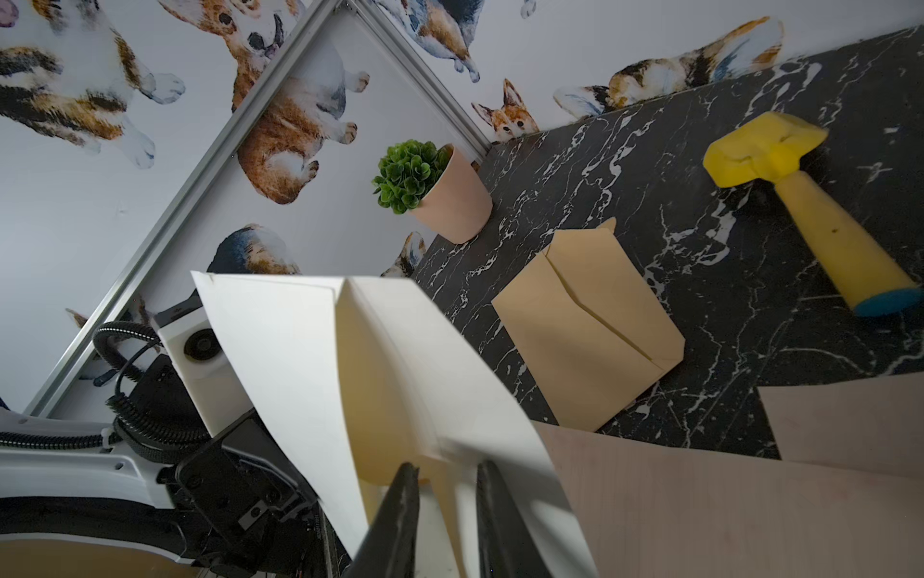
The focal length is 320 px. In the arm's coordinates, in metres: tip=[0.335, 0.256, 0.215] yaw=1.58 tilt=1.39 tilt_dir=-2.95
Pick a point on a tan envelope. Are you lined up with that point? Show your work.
Tan envelope: pixel (598, 340)
Where the gripper would land, going straight down: (460, 481)
Offset right in the image ≈ 0.008 m
Offset up in the image ≈ 0.166 m
Image right, in the arm's axes = (cos(yaw), sin(yaw)) = (cos(1.58), sin(1.58)) = (-0.009, 1.000)
Image up, in the arm's axes = (-sin(yaw), cos(yaw)) = (-1.000, -0.009)
Move = offset right × image right + offset up × image up = 0.008 × (-0.009, 1.000) + 0.166 × (-1.000, -0.009) = (-0.166, 0.007) m
Target = tip + move = (0.335, 0.256) + (-0.166, 0.007) = (0.169, 0.263) m
Length of the move = √((-0.166)² + 0.007²) = 0.166 m
Lined up (within 0.02 m)? 0.166 ≥ 0.02, so no
